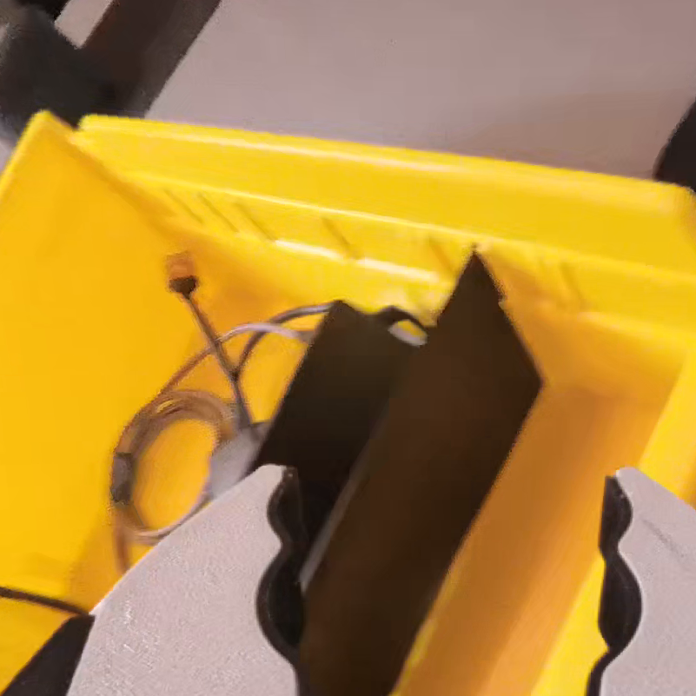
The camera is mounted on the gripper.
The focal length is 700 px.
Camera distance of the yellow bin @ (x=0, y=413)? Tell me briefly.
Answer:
It's 336 mm away.
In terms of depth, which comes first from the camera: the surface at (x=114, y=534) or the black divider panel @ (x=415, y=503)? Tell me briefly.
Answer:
The black divider panel @ (x=415, y=503), it seems.
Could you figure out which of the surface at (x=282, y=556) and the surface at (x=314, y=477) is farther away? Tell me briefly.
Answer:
It's the surface at (x=314, y=477).
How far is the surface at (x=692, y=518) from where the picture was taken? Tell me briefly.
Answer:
I'd say 99 mm.
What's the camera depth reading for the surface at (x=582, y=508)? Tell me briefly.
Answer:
Close to 229 mm.
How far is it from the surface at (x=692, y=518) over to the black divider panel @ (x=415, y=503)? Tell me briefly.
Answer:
They're about 126 mm apart.
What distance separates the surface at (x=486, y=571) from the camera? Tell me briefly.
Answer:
I'd estimate 237 mm.
